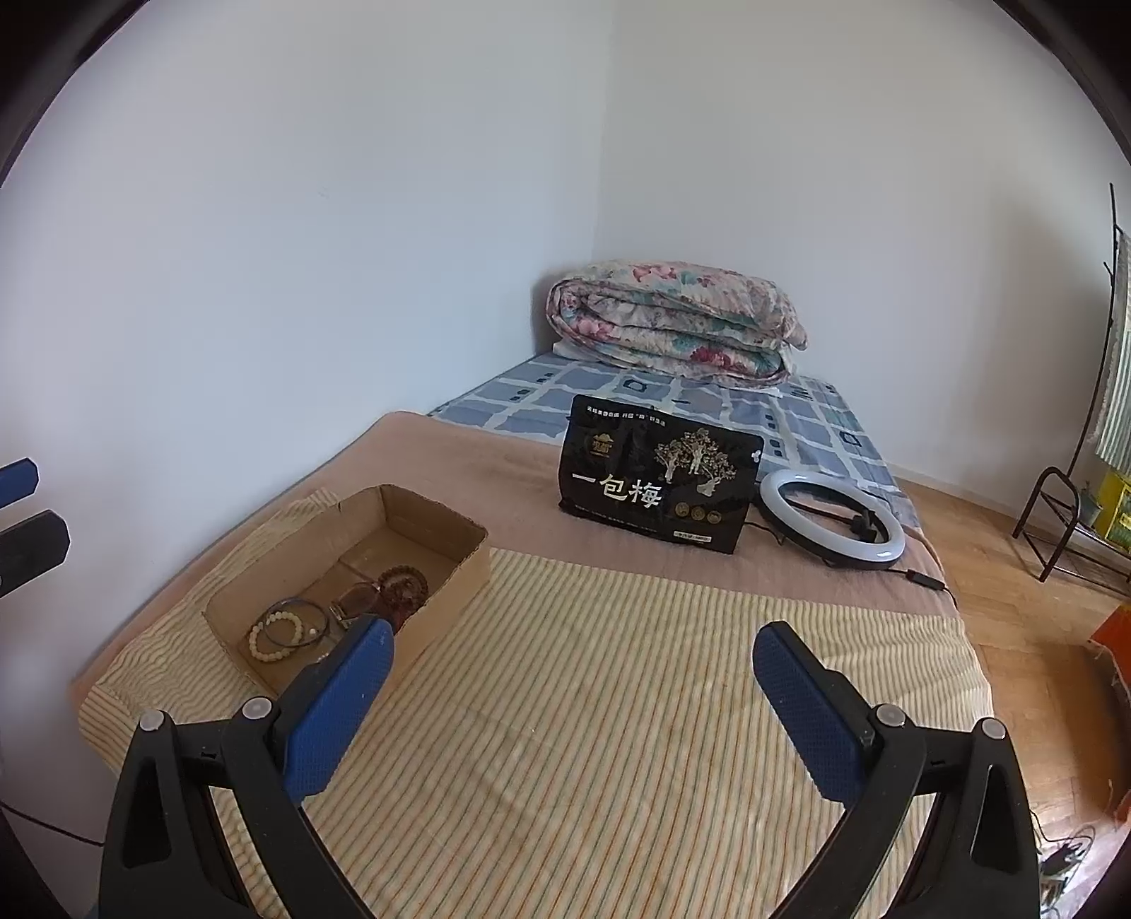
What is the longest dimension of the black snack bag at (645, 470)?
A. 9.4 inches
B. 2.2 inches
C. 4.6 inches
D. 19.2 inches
A. 9.4 inches
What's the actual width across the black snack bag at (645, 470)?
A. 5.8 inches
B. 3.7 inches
A. 5.8 inches
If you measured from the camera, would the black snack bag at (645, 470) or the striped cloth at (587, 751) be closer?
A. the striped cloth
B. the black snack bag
A. the striped cloth
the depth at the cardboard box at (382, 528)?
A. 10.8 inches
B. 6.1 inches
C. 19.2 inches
C. 19.2 inches
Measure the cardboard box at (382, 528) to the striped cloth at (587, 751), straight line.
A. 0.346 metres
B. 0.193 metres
A. 0.346 metres
